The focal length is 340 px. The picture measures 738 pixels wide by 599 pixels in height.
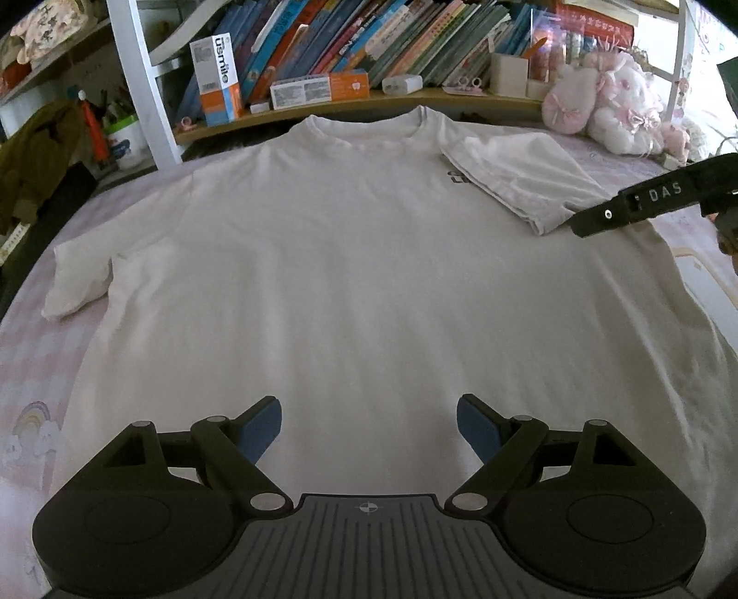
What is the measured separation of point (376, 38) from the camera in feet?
1.319

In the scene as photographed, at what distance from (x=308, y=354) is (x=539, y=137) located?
0.401 m

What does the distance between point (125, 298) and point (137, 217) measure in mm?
176

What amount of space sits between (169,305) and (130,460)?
0.603 feet

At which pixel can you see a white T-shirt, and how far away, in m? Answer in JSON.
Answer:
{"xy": [351, 258], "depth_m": 0.243}

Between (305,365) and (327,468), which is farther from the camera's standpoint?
(305,365)

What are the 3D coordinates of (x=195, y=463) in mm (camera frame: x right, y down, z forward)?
(-50, 42, 83)

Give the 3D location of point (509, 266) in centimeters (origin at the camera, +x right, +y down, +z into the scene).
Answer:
(9.8, -3.6, 22.8)

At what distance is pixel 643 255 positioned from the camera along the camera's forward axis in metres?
0.225

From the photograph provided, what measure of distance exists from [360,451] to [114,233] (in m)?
0.383

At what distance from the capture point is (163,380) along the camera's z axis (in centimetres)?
18.4

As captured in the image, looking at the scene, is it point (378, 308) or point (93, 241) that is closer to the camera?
point (378, 308)

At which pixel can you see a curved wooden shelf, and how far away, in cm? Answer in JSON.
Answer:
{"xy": [369, 104], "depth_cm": 43.1}

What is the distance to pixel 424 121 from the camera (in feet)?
1.335

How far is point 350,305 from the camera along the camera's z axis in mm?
214

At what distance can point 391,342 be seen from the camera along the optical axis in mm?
193

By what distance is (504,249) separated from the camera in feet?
0.785

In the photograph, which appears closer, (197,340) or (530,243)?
(197,340)

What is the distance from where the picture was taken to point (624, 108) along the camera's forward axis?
335mm
